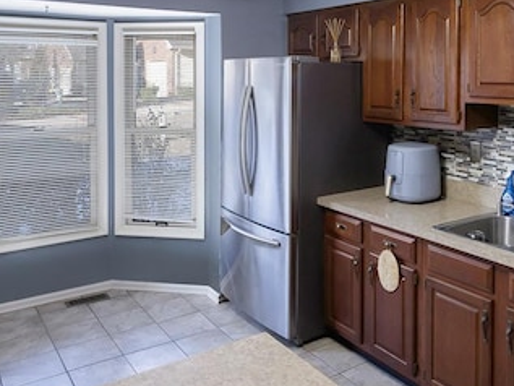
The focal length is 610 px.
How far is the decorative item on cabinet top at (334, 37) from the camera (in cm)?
384.6
